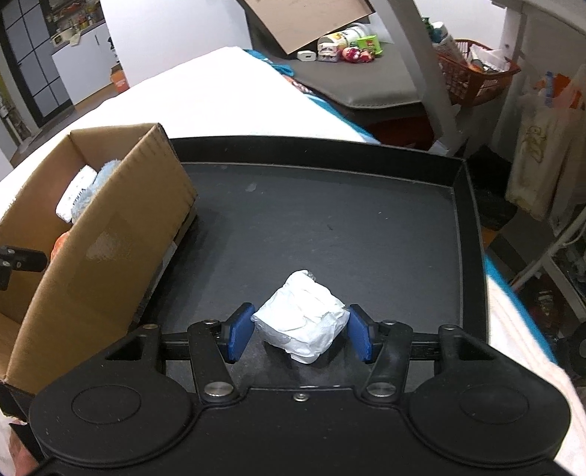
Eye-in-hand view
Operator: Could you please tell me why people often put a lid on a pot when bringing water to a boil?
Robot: A lid traps heat, so the water boils sooner.
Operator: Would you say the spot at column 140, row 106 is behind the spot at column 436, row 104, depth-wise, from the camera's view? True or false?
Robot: true
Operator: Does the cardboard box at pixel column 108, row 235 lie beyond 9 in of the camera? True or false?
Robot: false
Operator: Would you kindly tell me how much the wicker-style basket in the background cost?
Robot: The photo can't show its price.
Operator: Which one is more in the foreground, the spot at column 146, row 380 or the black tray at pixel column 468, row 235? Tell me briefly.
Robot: Should be the spot at column 146, row 380.
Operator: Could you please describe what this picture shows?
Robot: A black gripper with blue-tipped fingers is at a crumpled white item over a black tray, with an open cardboard box to the left and assorted household items in the background.
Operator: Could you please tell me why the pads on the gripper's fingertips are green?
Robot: The pads on the fingertips are actually blue, not green.
